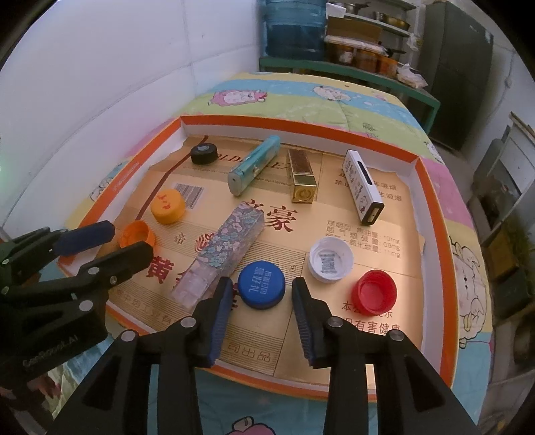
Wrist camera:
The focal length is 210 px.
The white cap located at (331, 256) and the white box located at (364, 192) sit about 60 millimeters from each other.
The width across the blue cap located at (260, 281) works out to 29 millimeters.
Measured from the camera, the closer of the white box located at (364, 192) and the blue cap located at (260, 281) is the blue cap.
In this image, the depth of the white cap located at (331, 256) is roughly 132 millimeters.
